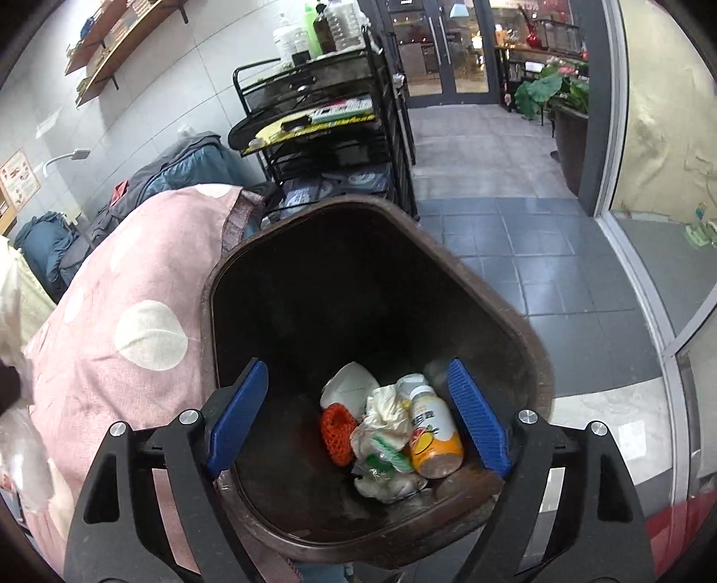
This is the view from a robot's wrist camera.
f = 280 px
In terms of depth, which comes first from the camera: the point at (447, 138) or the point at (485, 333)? point at (485, 333)
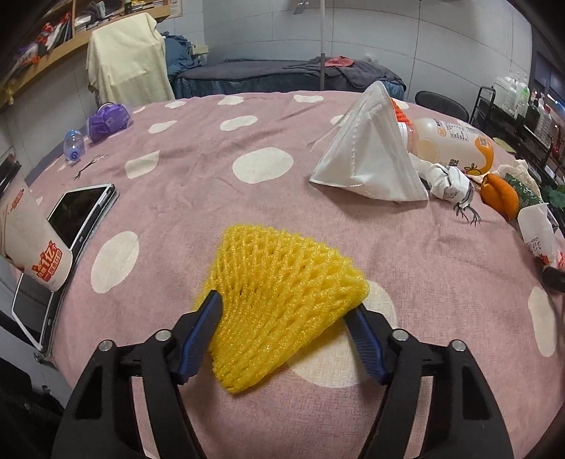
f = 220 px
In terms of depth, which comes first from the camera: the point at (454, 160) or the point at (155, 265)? point at (155, 265)
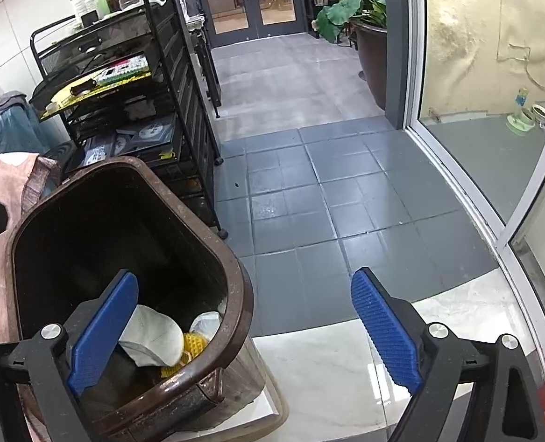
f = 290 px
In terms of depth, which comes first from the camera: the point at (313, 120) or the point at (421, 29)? point at (421, 29)
